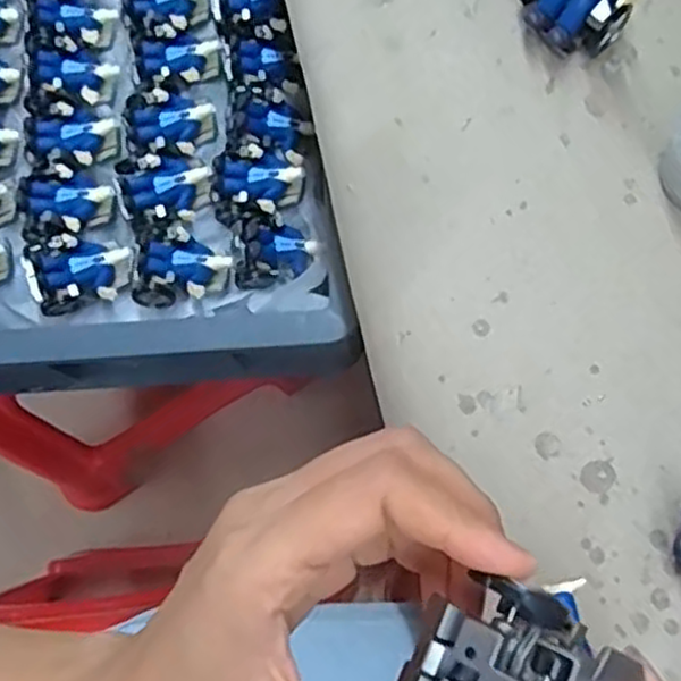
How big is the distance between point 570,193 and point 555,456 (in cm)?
12.0

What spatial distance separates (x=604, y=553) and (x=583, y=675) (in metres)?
0.130

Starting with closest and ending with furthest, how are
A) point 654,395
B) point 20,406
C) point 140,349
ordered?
point 654,395, point 140,349, point 20,406

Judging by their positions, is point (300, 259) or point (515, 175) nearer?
point (515, 175)

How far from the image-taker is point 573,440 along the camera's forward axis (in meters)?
0.336

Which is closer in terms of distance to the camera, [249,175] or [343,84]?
[343,84]

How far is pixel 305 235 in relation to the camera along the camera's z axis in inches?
22.85

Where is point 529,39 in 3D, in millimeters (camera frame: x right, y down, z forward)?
(91, -144, 384)

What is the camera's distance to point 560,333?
34.8 centimetres

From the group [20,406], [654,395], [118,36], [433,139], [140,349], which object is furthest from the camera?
[20,406]

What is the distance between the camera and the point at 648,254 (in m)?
0.354

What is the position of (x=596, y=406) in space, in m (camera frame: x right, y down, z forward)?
(0.109, 0.028, 0.339)

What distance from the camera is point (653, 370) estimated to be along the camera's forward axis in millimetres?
342

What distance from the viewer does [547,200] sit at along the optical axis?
36.3cm

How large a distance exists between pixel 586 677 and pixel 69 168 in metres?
0.492

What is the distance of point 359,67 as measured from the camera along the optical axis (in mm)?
387

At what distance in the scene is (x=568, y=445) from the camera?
1.100ft

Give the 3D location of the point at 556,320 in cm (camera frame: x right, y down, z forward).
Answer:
(9.5, -0.9, 35.0)

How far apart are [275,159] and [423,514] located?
16.28 inches

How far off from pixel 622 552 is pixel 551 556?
0.095 feet

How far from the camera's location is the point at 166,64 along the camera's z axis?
1.941 ft

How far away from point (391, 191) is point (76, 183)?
292mm
